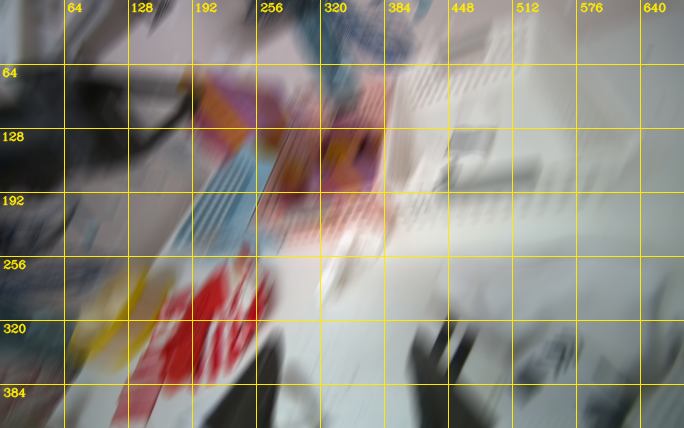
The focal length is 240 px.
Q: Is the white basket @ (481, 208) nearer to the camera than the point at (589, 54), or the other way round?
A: The white basket @ (481, 208)
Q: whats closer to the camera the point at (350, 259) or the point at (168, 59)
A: The point at (350, 259)
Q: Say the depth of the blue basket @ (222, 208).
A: 0.559 metres
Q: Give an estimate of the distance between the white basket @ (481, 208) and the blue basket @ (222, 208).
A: 0.523 metres
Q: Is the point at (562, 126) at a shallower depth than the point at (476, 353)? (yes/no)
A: No
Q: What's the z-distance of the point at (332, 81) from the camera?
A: 0.557 metres
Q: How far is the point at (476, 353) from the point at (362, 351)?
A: 0.117 metres
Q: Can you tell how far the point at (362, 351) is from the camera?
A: 0.264 metres
